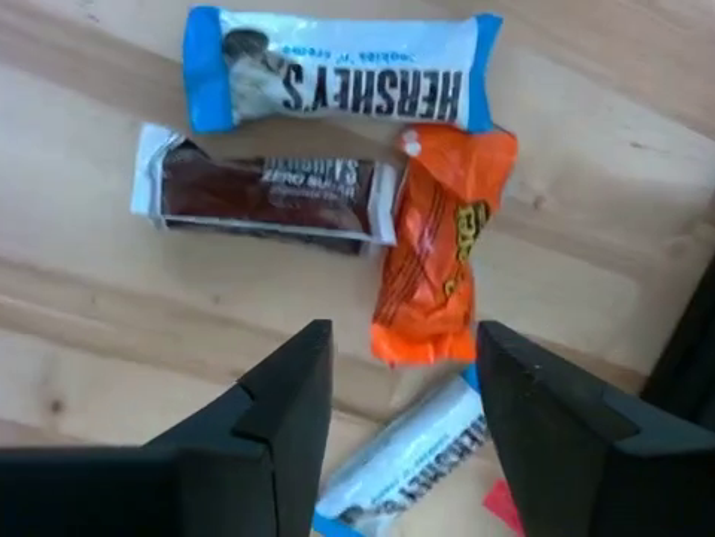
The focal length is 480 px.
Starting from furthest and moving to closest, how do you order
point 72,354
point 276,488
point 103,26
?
point 72,354 > point 103,26 > point 276,488

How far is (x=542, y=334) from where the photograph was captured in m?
0.18

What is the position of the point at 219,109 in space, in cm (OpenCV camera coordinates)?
(-3.8, -4.4, 13.6)

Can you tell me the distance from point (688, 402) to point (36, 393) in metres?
0.23

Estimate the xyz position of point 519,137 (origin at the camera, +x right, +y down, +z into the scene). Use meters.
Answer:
(0.054, -0.043, 0.159)

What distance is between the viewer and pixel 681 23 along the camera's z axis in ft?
0.50

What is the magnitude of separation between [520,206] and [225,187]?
9.7cm

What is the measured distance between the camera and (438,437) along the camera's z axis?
0.17 m

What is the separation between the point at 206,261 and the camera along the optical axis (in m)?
0.16

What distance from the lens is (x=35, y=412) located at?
167mm

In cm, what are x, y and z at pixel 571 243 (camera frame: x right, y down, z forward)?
(7.6, -0.9, 17.0)

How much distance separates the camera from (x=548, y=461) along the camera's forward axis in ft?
0.24

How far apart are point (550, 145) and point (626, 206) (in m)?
0.04

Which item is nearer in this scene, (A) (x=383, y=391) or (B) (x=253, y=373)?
(B) (x=253, y=373)

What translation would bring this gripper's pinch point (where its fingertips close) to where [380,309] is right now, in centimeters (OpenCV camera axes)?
(-0.7, -0.5, 3.8)

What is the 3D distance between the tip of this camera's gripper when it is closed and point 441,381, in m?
0.08

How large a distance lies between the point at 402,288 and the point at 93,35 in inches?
4.55

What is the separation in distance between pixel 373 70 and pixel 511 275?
0.09m

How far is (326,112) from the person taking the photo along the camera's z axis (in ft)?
0.46

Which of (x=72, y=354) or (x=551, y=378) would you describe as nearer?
(x=551, y=378)

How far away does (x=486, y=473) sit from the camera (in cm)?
19.3

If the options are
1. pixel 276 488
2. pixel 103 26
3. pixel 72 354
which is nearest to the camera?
pixel 276 488

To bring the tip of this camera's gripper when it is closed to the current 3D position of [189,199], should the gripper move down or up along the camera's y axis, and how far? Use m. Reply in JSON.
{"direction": "up", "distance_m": 0.037}

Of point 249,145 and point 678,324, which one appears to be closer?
point 249,145

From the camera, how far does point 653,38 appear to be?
0.505 feet

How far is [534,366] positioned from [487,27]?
0.10m

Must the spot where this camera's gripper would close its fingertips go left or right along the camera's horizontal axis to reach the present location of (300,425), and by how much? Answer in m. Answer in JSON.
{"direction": "left", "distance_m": 0.022}
